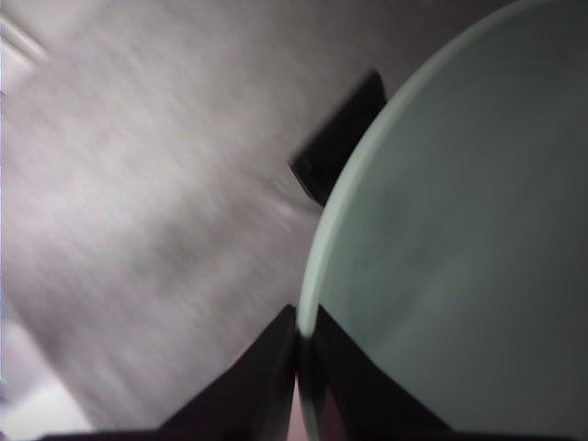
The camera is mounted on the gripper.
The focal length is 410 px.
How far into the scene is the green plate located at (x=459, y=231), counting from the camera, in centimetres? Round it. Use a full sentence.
The green plate located at (x=459, y=231) has a depth from the camera of 15 cm.

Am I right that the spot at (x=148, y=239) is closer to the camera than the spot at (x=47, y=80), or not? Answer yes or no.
Yes.

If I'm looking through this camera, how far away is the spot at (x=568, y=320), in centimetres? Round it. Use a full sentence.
In this image, the depth of the spot at (x=568, y=320) is roughly 18 cm.

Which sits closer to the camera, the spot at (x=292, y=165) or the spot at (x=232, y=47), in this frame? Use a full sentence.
Of the spot at (x=292, y=165) and the spot at (x=232, y=47), nearest the camera position is the spot at (x=292, y=165).

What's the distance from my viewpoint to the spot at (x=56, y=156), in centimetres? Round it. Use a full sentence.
The distance from the camera to the spot at (x=56, y=156) comes out to 54 cm.

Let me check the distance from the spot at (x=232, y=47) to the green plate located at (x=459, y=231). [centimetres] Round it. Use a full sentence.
The Euclidean distance from the spot at (x=232, y=47) to the green plate located at (x=459, y=231) measures 46 cm.

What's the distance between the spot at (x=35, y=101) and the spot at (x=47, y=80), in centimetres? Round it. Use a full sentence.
The spot at (x=47, y=80) lies at a distance from the spot at (x=35, y=101) of about 4 cm.

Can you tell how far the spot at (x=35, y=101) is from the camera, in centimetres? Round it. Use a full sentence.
The range from the camera to the spot at (x=35, y=101) is 58 cm.

